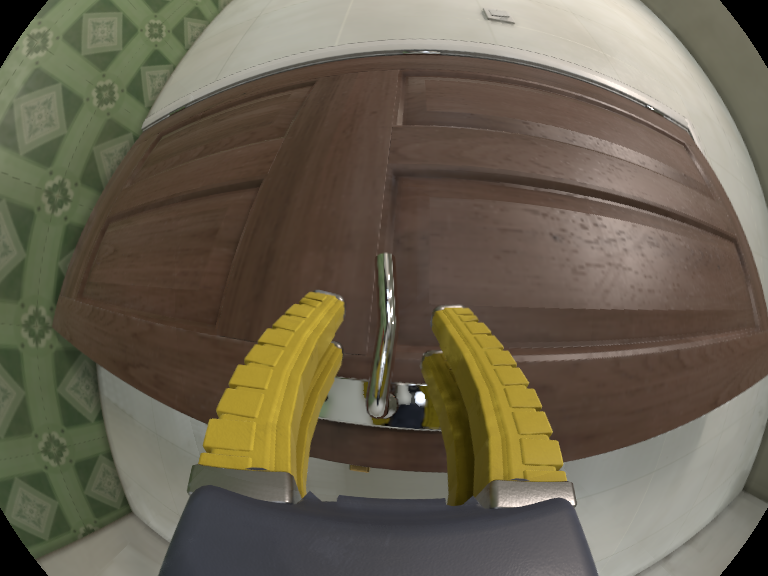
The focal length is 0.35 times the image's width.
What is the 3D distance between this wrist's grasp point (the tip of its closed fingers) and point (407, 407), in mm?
104

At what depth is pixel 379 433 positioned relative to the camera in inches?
8.32

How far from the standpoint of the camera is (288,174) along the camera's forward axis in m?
0.339

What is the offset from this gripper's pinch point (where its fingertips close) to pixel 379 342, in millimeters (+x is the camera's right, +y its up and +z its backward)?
(-4, -9, -33)

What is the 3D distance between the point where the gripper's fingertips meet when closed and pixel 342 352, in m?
0.027

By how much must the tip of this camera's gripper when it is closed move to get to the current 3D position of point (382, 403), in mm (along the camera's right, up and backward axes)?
(-2, -48, -20)

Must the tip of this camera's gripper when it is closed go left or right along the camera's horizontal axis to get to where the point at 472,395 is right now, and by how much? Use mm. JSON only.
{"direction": "right", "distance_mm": 31}

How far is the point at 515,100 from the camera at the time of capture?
14.67 inches

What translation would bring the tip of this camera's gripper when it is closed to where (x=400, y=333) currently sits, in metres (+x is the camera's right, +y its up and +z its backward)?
(0.015, -0.016, -0.109)

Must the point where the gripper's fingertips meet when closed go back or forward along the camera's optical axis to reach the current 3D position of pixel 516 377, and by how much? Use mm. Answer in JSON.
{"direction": "back", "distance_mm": 57}

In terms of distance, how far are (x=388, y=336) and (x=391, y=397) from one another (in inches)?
2.70

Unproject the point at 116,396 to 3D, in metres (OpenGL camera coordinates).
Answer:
(-0.828, -0.336, -0.474)

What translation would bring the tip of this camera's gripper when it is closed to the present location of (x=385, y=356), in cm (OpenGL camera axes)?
(0.0, -1.8, -2.9)

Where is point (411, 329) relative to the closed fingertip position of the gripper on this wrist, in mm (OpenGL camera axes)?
(25, -12, -109)

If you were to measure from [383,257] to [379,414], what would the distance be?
115mm

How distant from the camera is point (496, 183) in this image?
30.9 cm

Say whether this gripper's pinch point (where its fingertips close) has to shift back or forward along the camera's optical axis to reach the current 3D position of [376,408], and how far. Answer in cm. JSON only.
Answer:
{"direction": "forward", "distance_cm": 1.9}

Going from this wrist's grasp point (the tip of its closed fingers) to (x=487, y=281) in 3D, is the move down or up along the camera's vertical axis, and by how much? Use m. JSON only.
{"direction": "up", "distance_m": 0.034}

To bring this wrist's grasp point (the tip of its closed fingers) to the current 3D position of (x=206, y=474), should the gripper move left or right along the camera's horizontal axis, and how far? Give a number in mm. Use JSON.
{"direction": "left", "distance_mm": 40}
